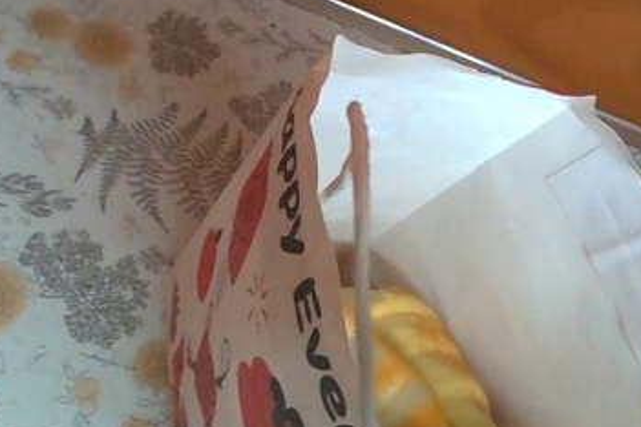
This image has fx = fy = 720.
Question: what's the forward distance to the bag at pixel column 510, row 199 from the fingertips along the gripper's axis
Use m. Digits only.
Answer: 0.208

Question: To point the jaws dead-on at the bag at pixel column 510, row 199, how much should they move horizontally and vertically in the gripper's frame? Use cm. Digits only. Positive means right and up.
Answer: [8.9, -10.9]

